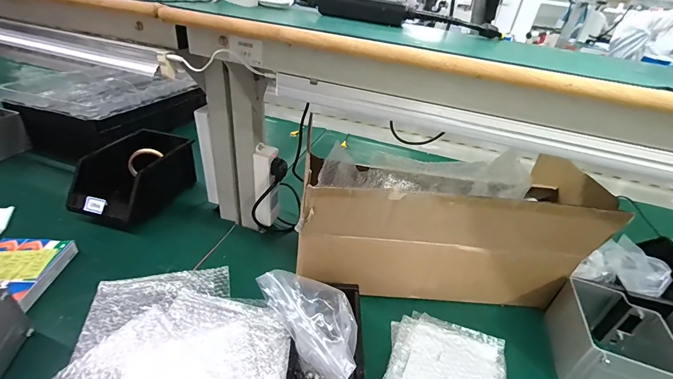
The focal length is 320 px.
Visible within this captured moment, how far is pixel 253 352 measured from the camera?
483 millimetres

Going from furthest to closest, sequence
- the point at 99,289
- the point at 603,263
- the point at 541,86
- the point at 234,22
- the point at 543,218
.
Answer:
1. the point at 603,263
2. the point at 99,289
3. the point at 543,218
4. the point at 234,22
5. the point at 541,86

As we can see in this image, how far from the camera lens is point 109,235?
70.9 cm

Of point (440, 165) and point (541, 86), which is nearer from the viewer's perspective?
point (541, 86)

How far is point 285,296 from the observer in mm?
434

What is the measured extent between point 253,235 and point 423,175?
382mm

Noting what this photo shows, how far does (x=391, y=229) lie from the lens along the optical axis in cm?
50.6

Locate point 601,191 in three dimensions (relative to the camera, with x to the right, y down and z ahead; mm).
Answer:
(437, 3, 534)

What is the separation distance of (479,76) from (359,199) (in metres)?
0.21

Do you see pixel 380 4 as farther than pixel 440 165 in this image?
No

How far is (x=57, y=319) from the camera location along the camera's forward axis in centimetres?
50.6

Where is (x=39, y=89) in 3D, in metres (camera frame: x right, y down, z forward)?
(-0.953, -0.321, 1.038)

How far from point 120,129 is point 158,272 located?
55.1 centimetres

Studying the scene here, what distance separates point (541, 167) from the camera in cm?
66.5

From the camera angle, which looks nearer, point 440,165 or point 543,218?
point 543,218

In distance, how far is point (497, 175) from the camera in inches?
21.72

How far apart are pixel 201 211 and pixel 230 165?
171 millimetres

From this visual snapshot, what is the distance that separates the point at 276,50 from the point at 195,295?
1.387 feet

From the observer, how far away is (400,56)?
33.8cm

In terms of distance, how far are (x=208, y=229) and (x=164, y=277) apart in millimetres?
157

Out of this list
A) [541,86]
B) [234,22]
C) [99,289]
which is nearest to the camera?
[541,86]

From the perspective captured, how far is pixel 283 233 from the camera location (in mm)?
722

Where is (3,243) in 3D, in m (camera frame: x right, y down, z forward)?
(-0.597, 0.098, 0.582)
